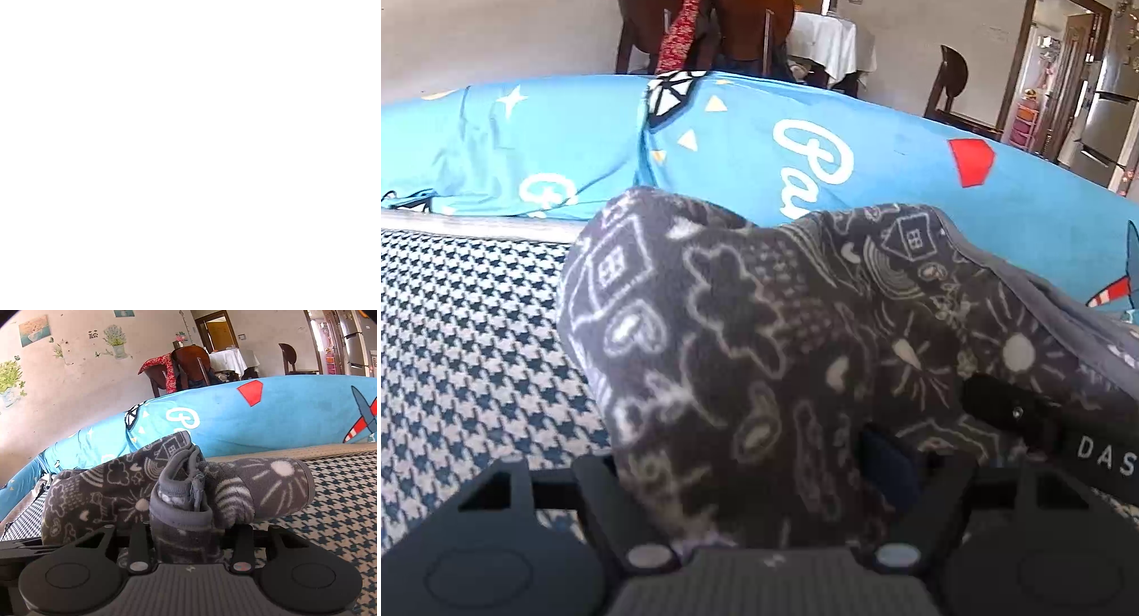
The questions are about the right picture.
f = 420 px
Query: Give me the range from the camera to the houndstooth cover at (426, 351). [cm]
Result: 28
Query: Any idea how far the spot at pixel (670, 6) is from the houndstooth cover at (426, 351)? [cm]
Result: 150
Query: whether the spot at pixel (842, 143) is farther from the viewer than the spot at pixel (435, 316)
Result: yes
Query: Tell me by how much the spot at pixel (1007, 122) is farther from the camera than the spot at pixel (677, 106). [cm]
Result: 277
Query: Report the depth value at the spot at pixel (470, 218). [cm]
Result: 43
